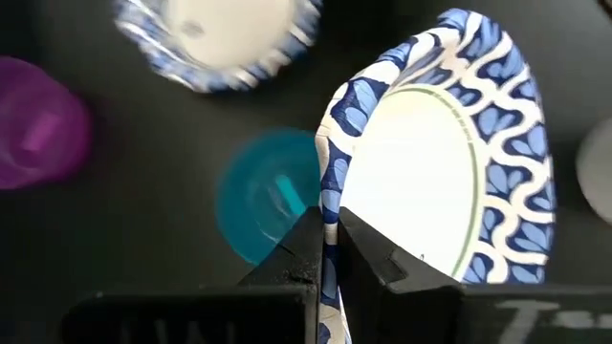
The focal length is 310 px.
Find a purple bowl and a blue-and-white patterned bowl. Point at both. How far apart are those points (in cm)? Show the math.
Purple bowl: at (43, 113), depth ≈ 31.9 cm
Blue-and-white patterned bowl: at (143, 20), depth ≈ 28.4 cm
Gap across the image ≈ 14.5 cm
Depth gap = 31.9 - 28.4 = 3.5 cm
Distance = sqrt(gap across the image^2 + depth gap^2) = sqrt(14.5^2 + 3.5^2) = 14.9 cm
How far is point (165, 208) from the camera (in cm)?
30.8
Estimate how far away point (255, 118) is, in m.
0.304
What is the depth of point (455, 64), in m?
0.145
